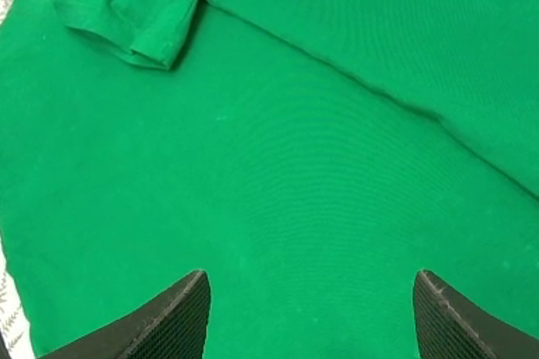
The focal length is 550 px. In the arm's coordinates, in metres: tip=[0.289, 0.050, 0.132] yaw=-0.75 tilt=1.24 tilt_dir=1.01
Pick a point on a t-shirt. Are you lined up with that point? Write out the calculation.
T-shirt: at (294, 89)
Where the gripper would land if lowered straight down: (440, 329)
Gap right in the picture ~ -0.078 m
Gap up in the picture ~ 0.144 m
Picture right, in the arm's axes = (cos(yaw), sin(yaw)) = (cos(-0.75), sin(-0.75)) = (0.732, -0.682)
Picture up, in the arm's axes = (-sin(yaw), cos(yaw)) = (0.682, 0.732)
Move = gap right * picture right + gap up * picture up = -0.078 * (0.732, -0.682) + 0.144 * (0.682, 0.732) = (0.041, 0.159) m
Target = tip + move = (0.289, 0.050) + (0.041, 0.159) = (0.330, 0.209) m
Distance to move = sqrt(0.041**2 + 0.159**2) = 0.164 m
Lined up (within 0.02 m)? 0.164 >= 0.02, so no
